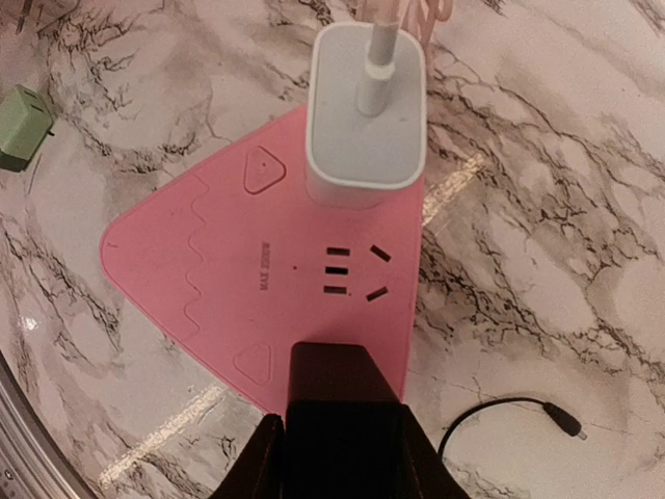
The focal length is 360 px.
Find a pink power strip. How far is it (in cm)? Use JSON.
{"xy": [245, 269], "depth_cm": 11.6}
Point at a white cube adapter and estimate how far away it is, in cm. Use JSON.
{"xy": [364, 158], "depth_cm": 7.7}
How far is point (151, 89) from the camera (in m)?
0.17
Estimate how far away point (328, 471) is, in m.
0.07
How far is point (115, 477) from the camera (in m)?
0.17
